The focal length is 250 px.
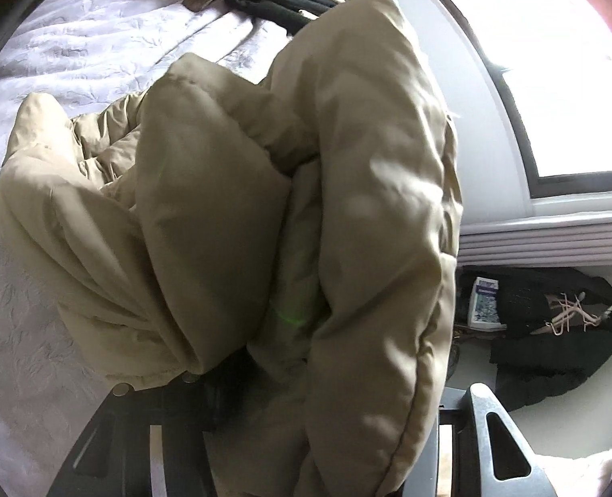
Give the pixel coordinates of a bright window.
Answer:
(572, 91)

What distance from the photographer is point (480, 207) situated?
834mm

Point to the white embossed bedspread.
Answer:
(59,62)

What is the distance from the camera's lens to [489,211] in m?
0.813

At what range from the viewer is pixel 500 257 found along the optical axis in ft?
2.514

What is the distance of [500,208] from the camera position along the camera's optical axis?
76.8cm

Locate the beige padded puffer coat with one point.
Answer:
[228, 199]

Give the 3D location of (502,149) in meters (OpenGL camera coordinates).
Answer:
(0.702, 0.372, -0.634)

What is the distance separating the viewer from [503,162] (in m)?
0.660

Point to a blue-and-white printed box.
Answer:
(484, 304)

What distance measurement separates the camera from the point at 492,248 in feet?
2.586

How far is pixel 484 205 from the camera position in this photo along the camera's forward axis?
2.682 feet

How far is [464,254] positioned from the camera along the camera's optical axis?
35.75 inches

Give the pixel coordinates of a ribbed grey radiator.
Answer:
(541, 243)

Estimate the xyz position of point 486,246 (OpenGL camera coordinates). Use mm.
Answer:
(724, 23, -810)
